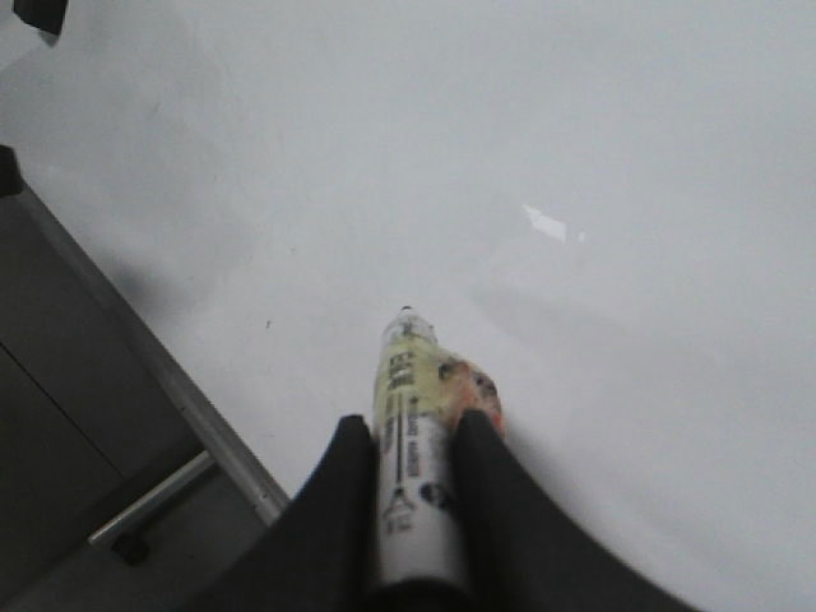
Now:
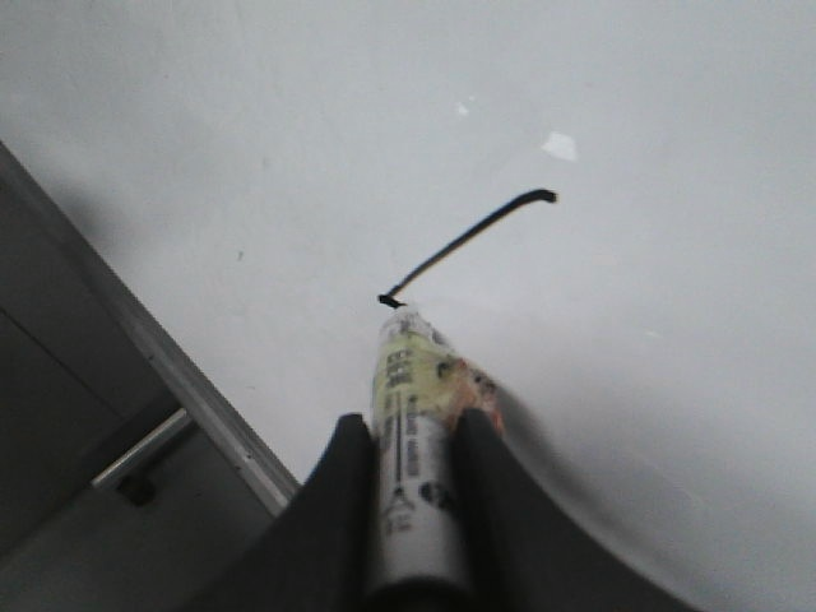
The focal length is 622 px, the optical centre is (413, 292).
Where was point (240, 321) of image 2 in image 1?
[263, 380]
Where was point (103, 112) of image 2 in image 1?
[156, 202]
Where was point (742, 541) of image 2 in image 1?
[635, 550]
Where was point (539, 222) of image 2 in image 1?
[499, 311]
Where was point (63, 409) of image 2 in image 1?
[67, 465]
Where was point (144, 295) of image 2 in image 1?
[180, 355]
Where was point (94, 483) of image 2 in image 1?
[90, 540]
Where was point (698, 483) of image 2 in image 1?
[605, 507]
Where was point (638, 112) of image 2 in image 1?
[564, 239]
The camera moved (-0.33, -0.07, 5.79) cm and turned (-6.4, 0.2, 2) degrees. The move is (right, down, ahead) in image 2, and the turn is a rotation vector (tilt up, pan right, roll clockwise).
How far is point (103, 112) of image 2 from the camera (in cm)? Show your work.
Match in image 1: (156, 202)
Lens distortion: small
With the camera's turn undone = (156, 202) rotated by (6.4, -0.2, -2) degrees = (143, 139)
Shift in x = 143 − 103 = 40 px
Pixels from centre = 143 − 413 = -270 px
Depth = (focal length × move right − pixels from centre × move ahead) / shift = (622 × (-0.33) − (-270) × 5.79) / 40 = (-205.26 − (-1563.3)) / 40 = 1358.04 / 40 = 34.0 cm
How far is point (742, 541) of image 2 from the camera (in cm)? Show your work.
Match in image 1: (635, 550)
Lens distortion: small
With the camera's turn undone = (635, 550) rotated by (6.4, -0.2, -2) degrees = (632, 464)
Shift in x = 632 − 742 = -110 px
Pixels from centre = 632 − 413 = 219 px
Depth = (focal length × move right − pixels from centre × move ahead) / shift = (622 × (-0.33) − 219 × 5.79) / (-110) = (-205.26 − 1268.01) / (-110) = -1473.27 / (-110) = 13.4 cm
